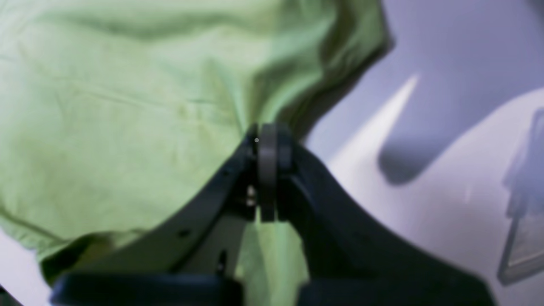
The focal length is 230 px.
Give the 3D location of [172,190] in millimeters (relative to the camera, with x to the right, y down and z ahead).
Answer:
(-93, 35, 216)

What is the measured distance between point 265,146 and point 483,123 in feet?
0.573

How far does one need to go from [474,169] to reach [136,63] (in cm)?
29.2

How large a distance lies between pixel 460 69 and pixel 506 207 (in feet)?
0.343

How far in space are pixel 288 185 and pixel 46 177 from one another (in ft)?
0.888

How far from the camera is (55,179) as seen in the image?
0.227 m

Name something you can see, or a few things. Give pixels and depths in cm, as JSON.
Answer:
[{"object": "t-shirt", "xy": [127, 127], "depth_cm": 21.9}]

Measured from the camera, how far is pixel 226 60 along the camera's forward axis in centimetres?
19.8

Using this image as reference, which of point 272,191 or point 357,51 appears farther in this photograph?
point 357,51

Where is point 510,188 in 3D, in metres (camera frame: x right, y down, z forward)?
(0.169, 0.025, 0.163)

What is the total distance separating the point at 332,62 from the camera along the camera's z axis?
0.181m

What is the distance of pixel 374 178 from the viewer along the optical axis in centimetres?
17.7

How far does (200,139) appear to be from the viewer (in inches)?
8.24

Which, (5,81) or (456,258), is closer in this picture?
(456,258)

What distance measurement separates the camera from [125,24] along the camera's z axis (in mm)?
209

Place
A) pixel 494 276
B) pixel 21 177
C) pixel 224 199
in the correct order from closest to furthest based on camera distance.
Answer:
1. pixel 224 199
2. pixel 494 276
3. pixel 21 177

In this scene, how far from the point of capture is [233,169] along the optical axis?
3.42 inches

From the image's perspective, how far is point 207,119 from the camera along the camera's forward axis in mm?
207
